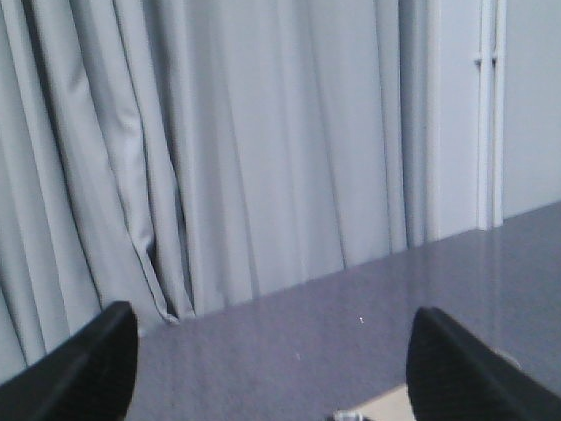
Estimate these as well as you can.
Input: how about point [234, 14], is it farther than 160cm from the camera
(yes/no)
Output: No.
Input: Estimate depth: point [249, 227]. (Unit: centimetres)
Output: Approximately 82.4cm.
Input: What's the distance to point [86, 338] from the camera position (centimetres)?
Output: Approximately 9.3cm.
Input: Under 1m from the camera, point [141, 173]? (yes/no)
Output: Yes.
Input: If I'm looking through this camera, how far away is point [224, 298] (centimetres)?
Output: Approximately 79.7cm.
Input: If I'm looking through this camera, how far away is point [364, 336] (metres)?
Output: Approximately 0.661m.
